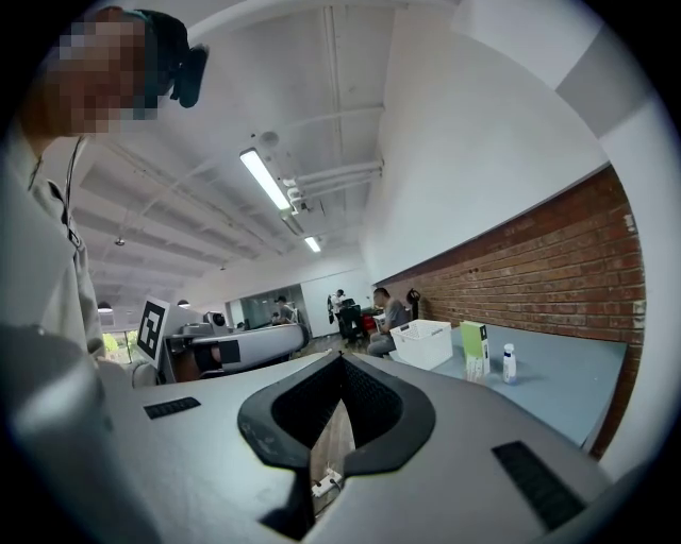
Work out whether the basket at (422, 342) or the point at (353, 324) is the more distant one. point at (353, 324)
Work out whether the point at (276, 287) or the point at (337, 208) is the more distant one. point at (276, 287)
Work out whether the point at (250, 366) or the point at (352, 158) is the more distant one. point at (352, 158)
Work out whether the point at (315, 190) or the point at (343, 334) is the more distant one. point at (343, 334)
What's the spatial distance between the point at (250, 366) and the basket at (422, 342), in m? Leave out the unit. 0.87
